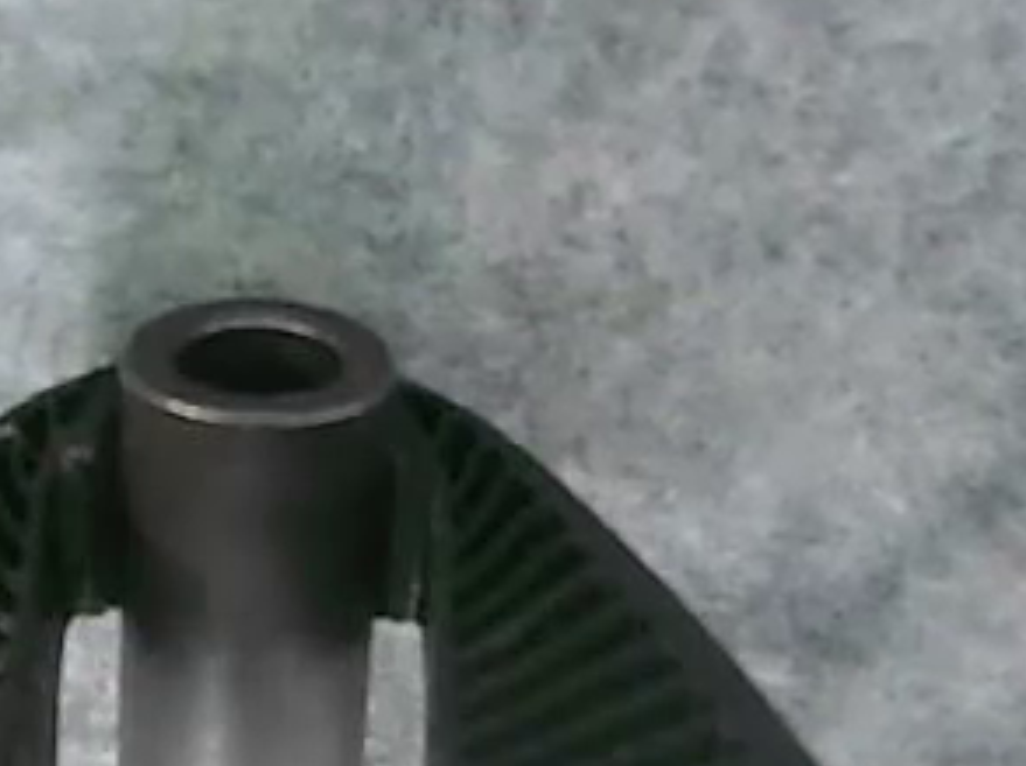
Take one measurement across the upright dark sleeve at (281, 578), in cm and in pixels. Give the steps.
Physical size ≈ 1.8 cm
Edge pixels: (123, 571), (386, 584)
Apparent size = sqrt((386 - 123)^2 + (584 - 571)^2) = 263 px
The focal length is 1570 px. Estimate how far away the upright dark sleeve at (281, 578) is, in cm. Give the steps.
Depth = focal length * physical size / apparent size = 1570 * 1.8 / 263 = 10.7 cm
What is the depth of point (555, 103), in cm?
11.4
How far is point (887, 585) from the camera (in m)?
0.126
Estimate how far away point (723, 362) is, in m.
0.120
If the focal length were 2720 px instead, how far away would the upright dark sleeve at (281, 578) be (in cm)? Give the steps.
Depth = focal length * physical size / apparent size = 2720 * 1.8 / 263 = 18.6 cm
